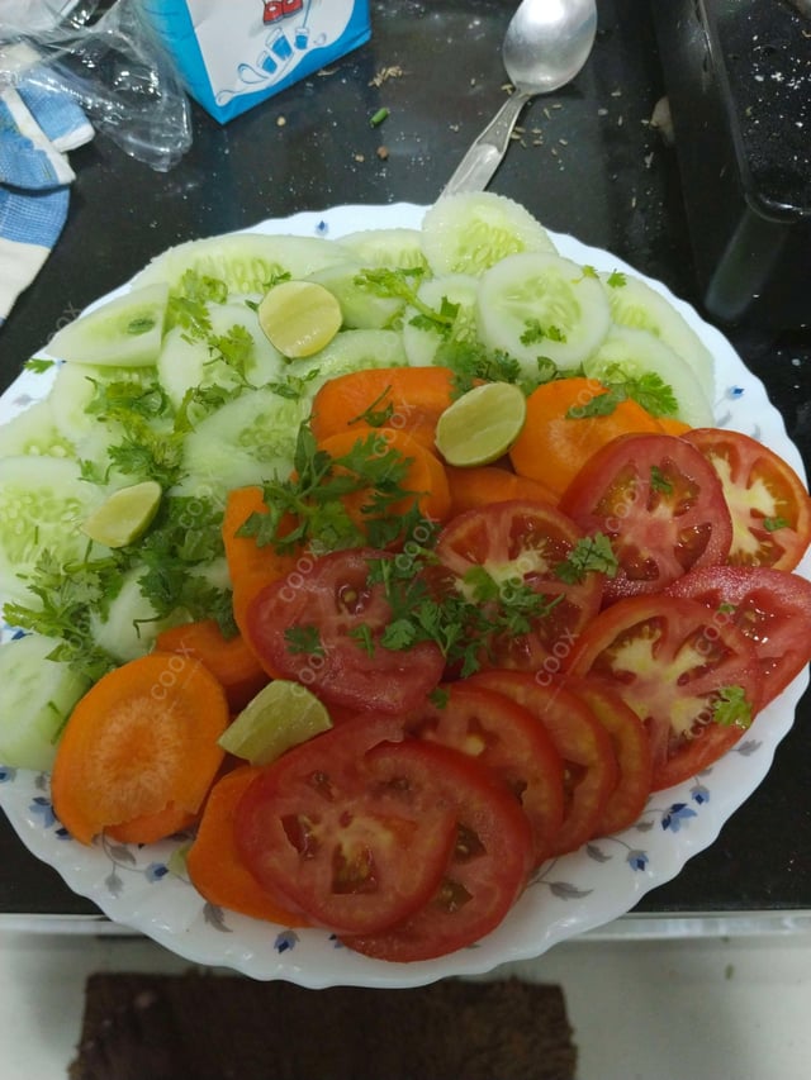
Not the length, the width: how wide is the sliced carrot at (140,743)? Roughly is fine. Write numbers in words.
five centimetres
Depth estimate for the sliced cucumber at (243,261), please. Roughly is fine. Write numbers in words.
forty centimetres
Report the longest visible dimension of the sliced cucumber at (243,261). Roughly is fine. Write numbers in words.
eight centimetres
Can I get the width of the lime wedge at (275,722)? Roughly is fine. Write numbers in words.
two centimetres
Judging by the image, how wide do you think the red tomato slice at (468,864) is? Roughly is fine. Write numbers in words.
five centimetres
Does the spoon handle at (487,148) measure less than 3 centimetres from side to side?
yes
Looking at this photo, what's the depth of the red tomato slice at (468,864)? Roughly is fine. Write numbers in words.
thirty centimetres
